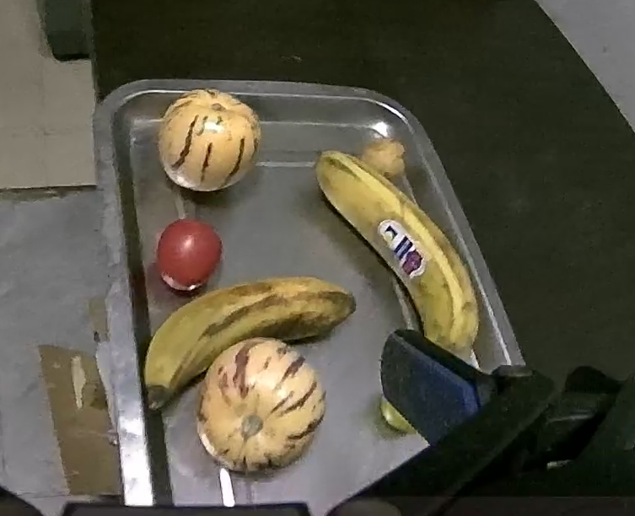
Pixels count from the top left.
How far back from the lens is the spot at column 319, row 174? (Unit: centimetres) Looks like 34.9 centimetres.
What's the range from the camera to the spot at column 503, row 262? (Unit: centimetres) About 38.4 centimetres.
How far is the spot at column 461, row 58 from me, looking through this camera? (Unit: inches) Depth: 19.7 inches.
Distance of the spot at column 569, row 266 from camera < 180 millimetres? no
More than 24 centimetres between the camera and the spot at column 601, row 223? yes
